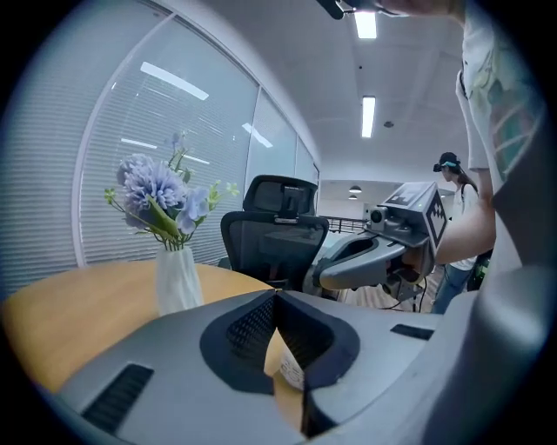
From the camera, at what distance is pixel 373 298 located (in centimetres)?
143.4

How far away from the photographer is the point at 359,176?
318.0 cm

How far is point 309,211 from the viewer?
619mm

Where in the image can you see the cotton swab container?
[291, 369]

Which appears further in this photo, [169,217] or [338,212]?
[338,212]

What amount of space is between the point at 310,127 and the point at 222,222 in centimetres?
314.4

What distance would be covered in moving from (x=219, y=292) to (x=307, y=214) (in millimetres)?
485

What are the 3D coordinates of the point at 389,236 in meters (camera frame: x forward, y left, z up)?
(0.135, -0.138, -0.018)

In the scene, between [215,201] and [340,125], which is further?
[340,125]

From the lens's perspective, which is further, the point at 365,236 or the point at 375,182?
the point at 375,182

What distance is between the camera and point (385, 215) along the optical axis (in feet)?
0.487

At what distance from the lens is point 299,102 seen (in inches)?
77.26

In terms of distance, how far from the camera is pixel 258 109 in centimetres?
109.7

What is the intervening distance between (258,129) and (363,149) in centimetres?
322.0

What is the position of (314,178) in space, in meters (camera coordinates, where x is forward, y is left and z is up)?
(3.372, -0.965, 1.186)

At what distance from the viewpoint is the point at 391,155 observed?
8.458 feet

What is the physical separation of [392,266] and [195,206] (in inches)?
9.20

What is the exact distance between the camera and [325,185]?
389.3cm
